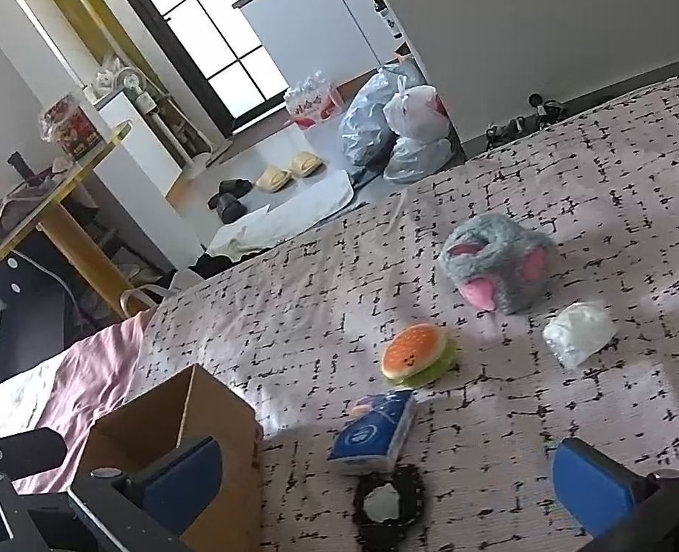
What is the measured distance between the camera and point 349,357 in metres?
0.514

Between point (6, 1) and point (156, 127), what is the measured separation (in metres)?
1.625

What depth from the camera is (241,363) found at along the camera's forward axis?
1.948 feet

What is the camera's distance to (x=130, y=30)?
10.051 ft

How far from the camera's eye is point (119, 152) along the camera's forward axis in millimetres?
1942

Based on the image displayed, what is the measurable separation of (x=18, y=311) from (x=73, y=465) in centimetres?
106.8

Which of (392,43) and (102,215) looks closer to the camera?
(102,215)

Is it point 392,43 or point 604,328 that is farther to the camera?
point 392,43

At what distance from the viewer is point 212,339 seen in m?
0.686

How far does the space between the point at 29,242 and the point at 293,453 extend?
1.366 meters

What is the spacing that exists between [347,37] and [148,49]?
1396 mm

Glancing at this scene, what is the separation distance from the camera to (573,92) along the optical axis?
4.788 ft

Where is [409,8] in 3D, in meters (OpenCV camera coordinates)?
(0.180, -0.750, 1.379)

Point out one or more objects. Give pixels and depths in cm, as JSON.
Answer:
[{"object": "blue tissue pack", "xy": [374, 433], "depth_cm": 37.8}, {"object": "white crumpled bag", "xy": [576, 333], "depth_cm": 34.5}, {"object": "black scrunchie", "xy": [389, 515], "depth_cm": 33.1}, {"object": "open cardboard box", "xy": [218, 414], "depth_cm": 42.8}, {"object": "grey-pink plush", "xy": [498, 262], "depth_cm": 41.1}, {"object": "burger toy", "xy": [418, 357], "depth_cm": 41.3}]

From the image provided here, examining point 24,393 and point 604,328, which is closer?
point 604,328

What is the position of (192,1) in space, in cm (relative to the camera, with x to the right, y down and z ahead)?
(-93.1, -169.8, 297.7)

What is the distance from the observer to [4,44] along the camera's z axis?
1.497 metres

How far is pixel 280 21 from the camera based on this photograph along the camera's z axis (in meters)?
2.563
